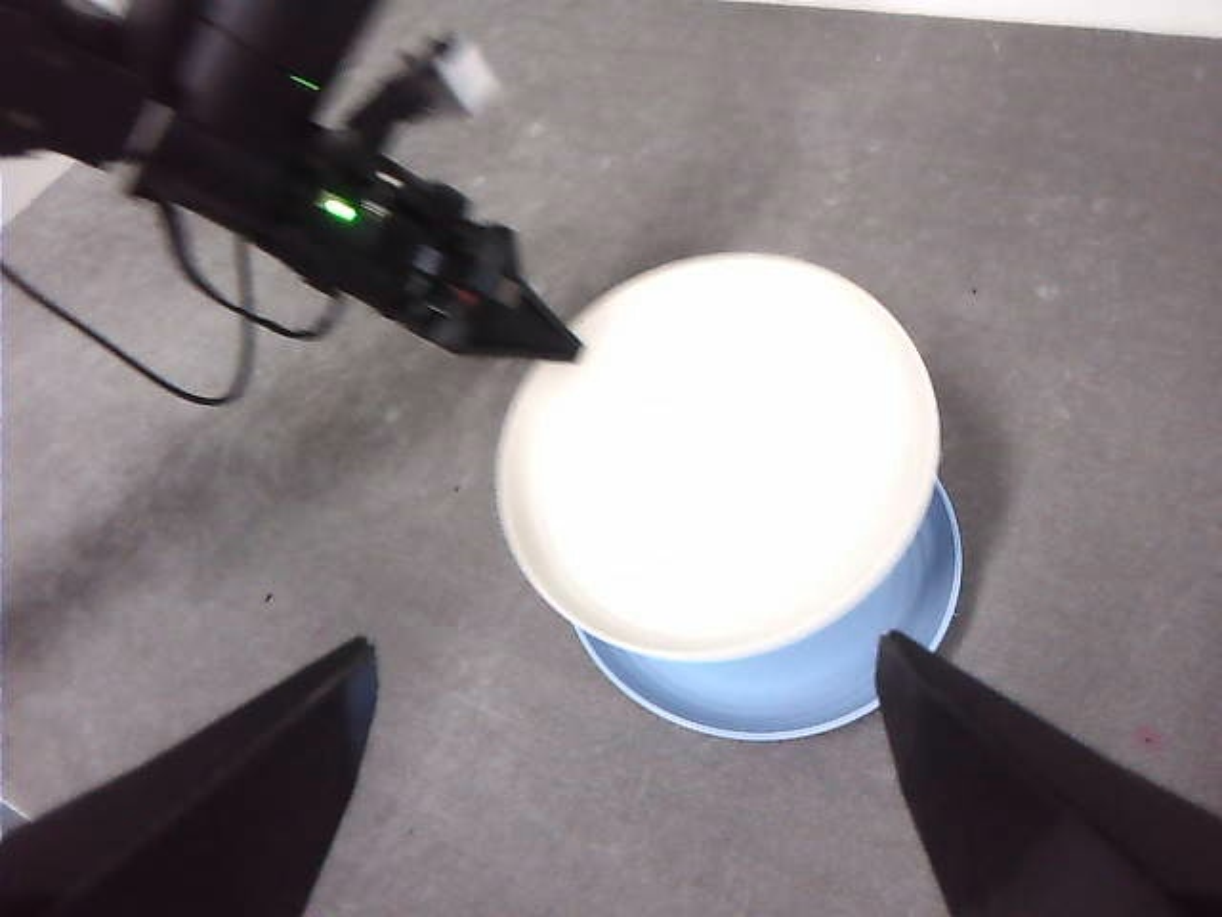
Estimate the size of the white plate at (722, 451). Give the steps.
True size: about 19.4 cm
Opposite edges: (563, 614), (875, 302)
Apparent size = sqrt((875 - 563)^2 + (614 - 302)^2) = 441 px
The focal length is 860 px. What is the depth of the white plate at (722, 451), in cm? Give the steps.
Distance = focal length * true size / apparent size = 860 * 19.4 / 441 = 37.8 cm
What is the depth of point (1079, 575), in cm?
42.4
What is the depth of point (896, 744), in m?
0.12
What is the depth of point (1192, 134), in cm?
57.6
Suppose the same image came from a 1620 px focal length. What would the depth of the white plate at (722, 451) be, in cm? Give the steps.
Distance = focal length * true size / apparent size = 1620 * 19.4 / 441 = 71.3 cm
